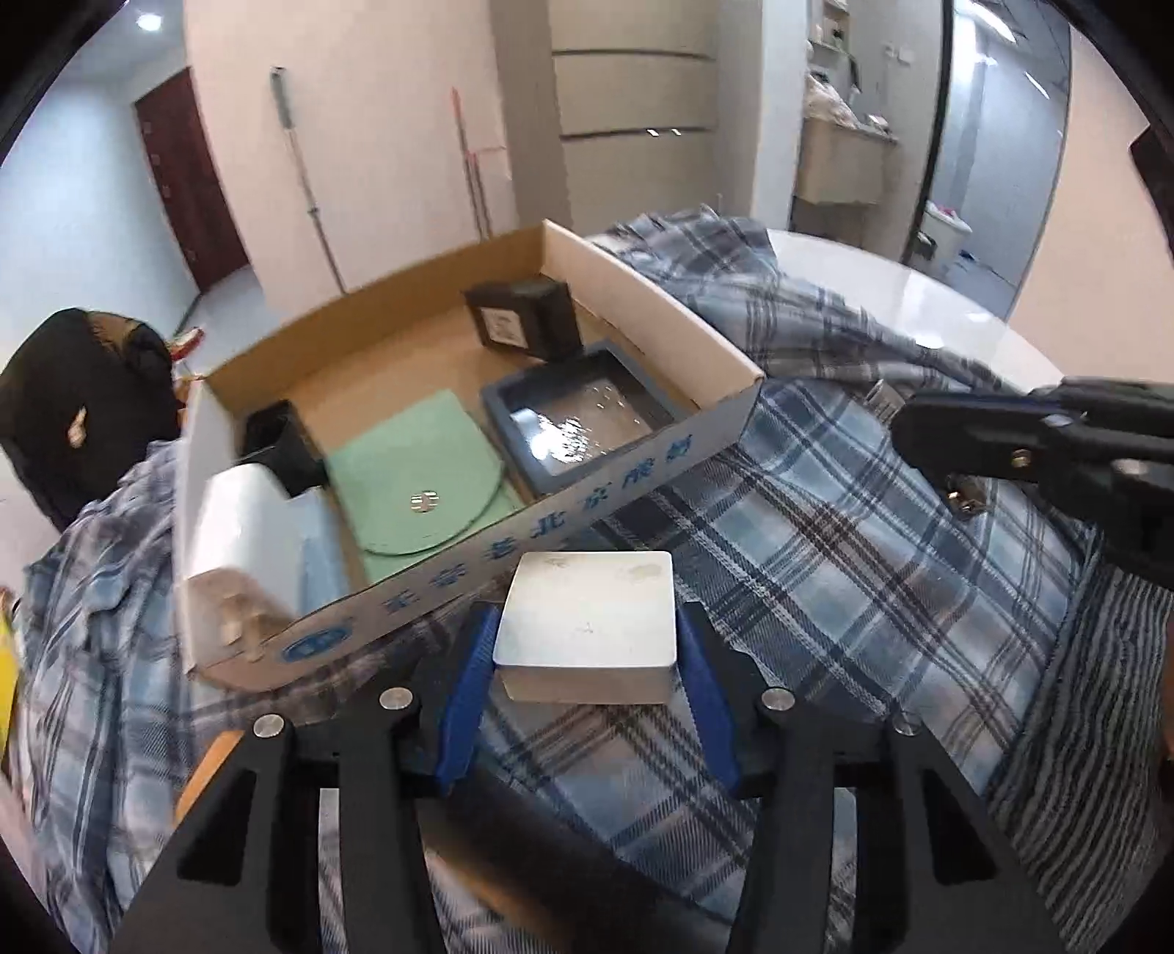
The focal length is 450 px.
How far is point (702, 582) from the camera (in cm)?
15.9
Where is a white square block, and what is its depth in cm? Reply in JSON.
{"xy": [588, 624], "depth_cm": 12.1}
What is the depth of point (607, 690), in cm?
11.9
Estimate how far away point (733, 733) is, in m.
0.07
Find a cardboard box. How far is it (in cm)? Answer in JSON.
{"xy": [360, 359], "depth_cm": 23.5}
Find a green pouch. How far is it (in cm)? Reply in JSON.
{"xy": [422, 481], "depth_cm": 18.0}
